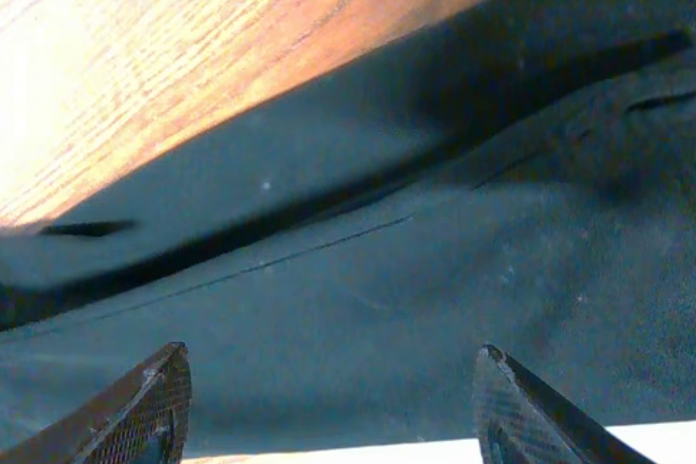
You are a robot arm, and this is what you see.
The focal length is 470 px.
Q1. Which gripper-frame move puts the fingers right at the black fabric at (514,188)? Measure in cm. Use signs: + is right and down and forward.
A1. +7.3, -0.1, +10.4

